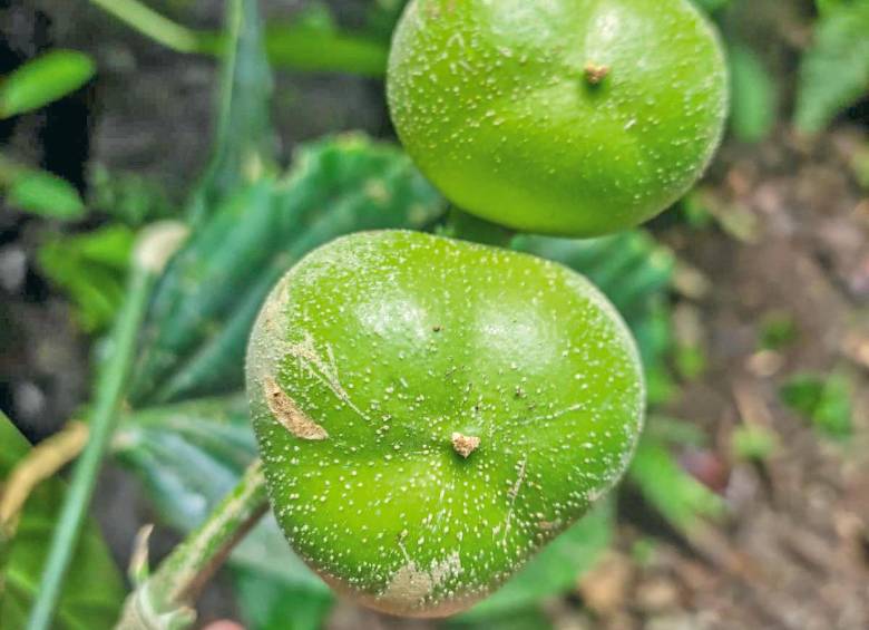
What depth would a depth sensor at the camera report for the plant stem @ 195,560? -> 136 mm
How far is the large green fruit @ 435,413 from me, looking through this camera? -> 123 mm
Camera-to-green leaf @ 263,255 range? -> 196 mm
The spot at 545,167 and the spot at 177,87: which of them is farther from the lens? -> the spot at 177,87
Tell me if the spot at 277,389 is nearer to the camera than 70 mm. -> no
What is the direct line distance between the plant stem @ 195,560 and the spot at 177,87? -> 153 mm
